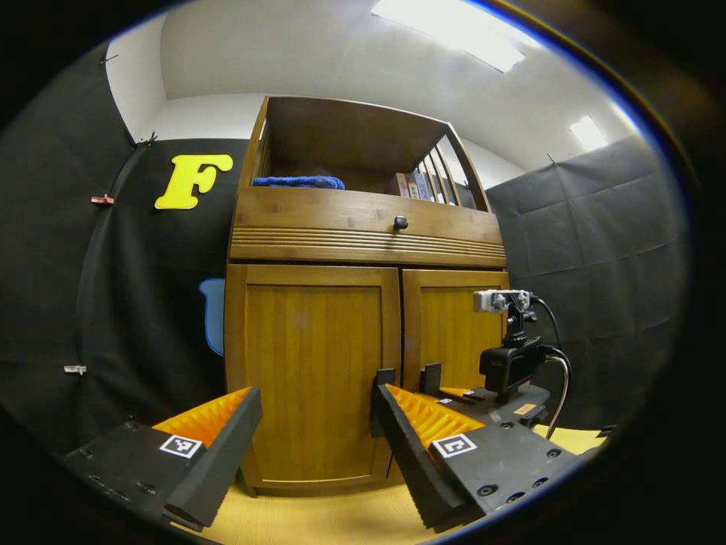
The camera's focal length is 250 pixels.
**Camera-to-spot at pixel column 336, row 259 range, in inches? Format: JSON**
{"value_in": 14.6}

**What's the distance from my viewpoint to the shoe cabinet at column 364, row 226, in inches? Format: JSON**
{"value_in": 15.7}

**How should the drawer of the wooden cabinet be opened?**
Grip the dark knob and pull gently outward.

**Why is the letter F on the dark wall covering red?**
The letter F is yellow, not red.

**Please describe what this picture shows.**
A wide-angle view shows a brown wooden cabinet with a drawer, doors and an open upper shelf, standing among black wall coverings with robotic gripper parts in the foreground.

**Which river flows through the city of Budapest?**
The Danube.

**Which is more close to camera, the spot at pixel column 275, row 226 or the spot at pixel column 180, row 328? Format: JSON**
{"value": "spot at pixel column 275, row 226"}

